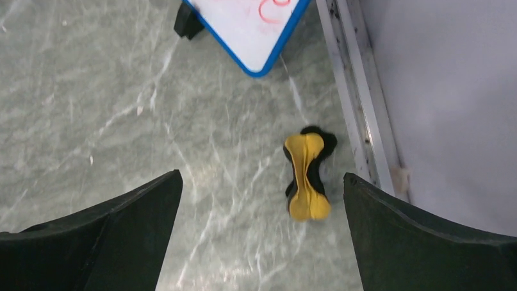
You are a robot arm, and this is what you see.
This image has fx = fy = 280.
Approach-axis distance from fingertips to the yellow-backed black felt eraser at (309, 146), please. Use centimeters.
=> 6.7 cm
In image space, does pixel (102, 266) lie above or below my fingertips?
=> below
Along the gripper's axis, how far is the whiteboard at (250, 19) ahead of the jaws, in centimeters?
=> 13.1 cm
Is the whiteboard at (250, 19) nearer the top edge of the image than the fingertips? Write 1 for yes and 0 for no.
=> 1
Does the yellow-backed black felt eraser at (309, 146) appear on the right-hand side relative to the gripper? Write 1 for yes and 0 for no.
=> 1
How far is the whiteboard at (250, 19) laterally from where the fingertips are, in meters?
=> 0.011 m left
